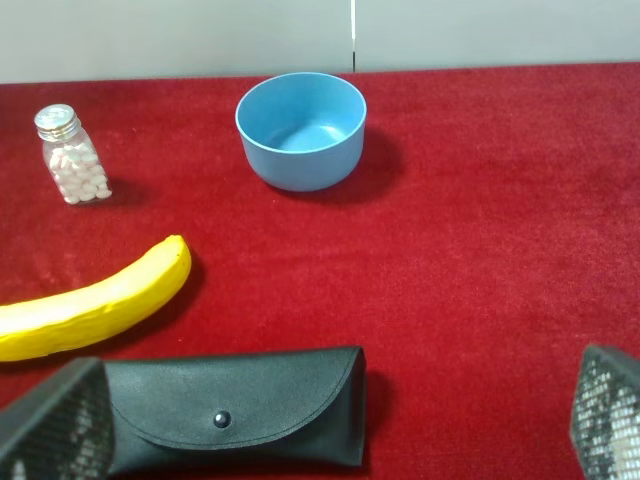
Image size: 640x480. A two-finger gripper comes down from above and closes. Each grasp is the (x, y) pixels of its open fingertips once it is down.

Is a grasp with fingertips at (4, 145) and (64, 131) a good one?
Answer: No

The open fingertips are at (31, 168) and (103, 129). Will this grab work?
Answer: Yes

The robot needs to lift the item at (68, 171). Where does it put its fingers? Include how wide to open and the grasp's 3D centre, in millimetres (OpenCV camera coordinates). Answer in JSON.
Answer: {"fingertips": [[32, 160], [101, 135]], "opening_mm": 58, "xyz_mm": [-208, -79, 503]}

